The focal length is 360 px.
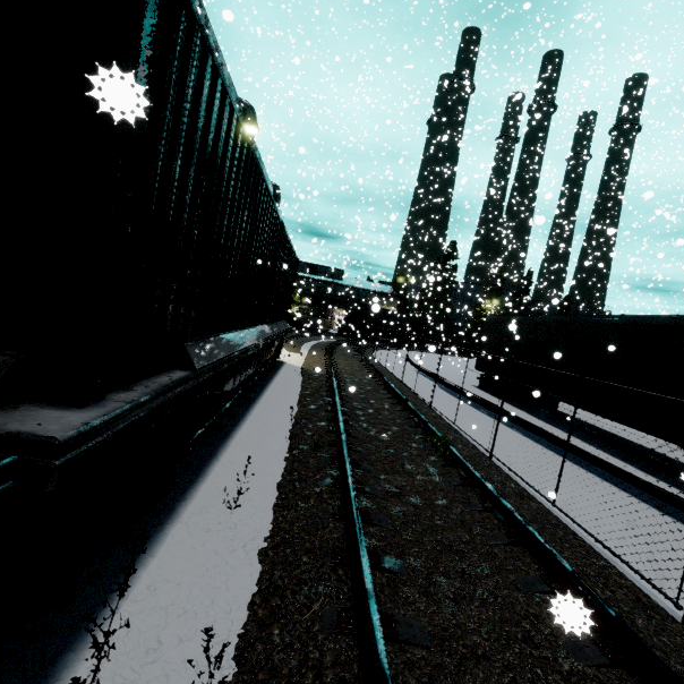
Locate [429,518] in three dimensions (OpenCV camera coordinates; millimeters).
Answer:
(1082, 2168, 4436)

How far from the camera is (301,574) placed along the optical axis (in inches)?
122

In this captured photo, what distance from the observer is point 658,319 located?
8716mm

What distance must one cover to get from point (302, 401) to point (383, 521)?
17.3 feet

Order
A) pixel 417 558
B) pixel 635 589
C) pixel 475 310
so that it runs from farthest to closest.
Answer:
1. pixel 475 310
2. pixel 635 589
3. pixel 417 558

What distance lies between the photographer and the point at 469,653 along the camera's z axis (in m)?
2.61

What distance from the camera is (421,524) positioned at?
425cm

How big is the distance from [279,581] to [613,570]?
12.9ft

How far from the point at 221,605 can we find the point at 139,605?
0.54m

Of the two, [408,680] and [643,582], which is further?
[643,582]

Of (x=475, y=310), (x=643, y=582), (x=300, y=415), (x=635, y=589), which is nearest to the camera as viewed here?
(x=635, y=589)

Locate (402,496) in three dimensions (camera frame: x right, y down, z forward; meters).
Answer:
(0.82, 2.09, 4.87)

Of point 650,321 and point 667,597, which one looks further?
point 650,321

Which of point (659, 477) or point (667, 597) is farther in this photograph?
point (659, 477)

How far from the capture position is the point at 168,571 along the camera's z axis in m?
2.83

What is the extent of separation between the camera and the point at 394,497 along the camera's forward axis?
479cm

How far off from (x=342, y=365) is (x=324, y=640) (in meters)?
14.6

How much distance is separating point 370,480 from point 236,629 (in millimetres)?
2854

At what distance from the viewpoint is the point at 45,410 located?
6.12 ft

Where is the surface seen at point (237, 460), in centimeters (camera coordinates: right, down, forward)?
(-141, 161, 493)

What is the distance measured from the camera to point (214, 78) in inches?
121

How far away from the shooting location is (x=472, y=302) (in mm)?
68893

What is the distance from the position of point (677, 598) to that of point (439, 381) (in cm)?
1584
